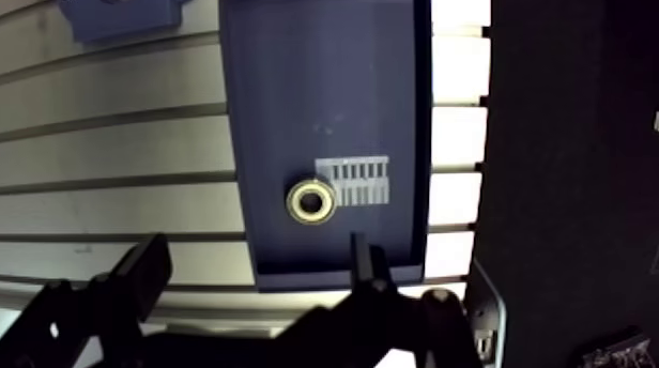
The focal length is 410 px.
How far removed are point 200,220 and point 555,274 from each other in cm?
159.9

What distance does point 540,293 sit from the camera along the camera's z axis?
1.511m

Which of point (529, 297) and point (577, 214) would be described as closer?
point (577, 214)

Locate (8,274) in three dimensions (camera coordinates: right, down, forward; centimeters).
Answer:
(-34.0, 9.2, 32.7)

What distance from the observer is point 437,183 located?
0.296m

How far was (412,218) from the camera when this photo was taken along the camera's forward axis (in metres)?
0.298

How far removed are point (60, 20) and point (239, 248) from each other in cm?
23.0

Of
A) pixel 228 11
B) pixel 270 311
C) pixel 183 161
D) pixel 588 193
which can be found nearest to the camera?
pixel 228 11

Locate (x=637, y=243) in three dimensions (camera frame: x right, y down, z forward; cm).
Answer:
(138.0, 25.3, 144.5)

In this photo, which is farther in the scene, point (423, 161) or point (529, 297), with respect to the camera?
point (529, 297)

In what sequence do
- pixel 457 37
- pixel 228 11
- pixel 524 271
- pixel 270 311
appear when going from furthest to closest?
pixel 524 271, pixel 270 311, pixel 457 37, pixel 228 11

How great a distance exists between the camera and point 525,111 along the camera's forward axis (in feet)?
4.036

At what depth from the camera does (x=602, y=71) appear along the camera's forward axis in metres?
1.174

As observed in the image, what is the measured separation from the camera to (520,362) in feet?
5.471

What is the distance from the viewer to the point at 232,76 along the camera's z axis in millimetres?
253

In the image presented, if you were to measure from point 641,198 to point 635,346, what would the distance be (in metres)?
0.879

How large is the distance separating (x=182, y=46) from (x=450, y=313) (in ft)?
0.787

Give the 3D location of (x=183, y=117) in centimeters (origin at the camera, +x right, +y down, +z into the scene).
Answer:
(-10.3, -4.8, 27.6)

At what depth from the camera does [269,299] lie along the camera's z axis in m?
0.334

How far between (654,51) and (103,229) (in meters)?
1.734

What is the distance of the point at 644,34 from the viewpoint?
1114 millimetres

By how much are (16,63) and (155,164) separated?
154mm

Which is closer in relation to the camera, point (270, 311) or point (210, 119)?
point (210, 119)
